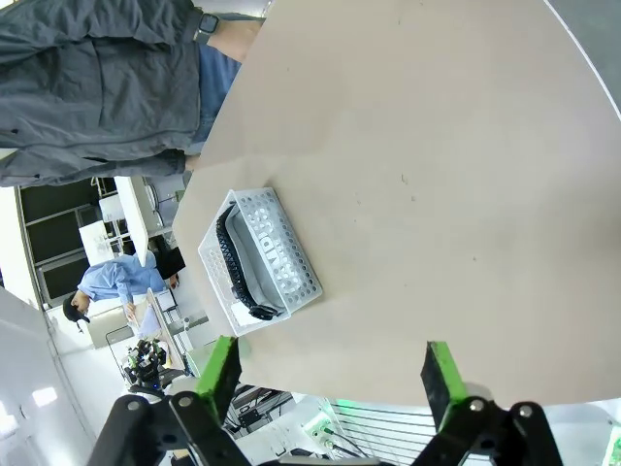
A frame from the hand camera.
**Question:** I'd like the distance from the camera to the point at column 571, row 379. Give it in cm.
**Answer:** around 23.4 cm

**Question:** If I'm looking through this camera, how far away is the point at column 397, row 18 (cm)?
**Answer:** around 26.4 cm

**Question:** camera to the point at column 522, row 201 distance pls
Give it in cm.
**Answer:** around 24.0 cm

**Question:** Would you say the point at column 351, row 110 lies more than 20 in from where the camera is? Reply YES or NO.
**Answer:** NO

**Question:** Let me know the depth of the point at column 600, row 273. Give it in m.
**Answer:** around 0.198 m

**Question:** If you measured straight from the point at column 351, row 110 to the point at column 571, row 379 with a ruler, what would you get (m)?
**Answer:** around 0.342 m

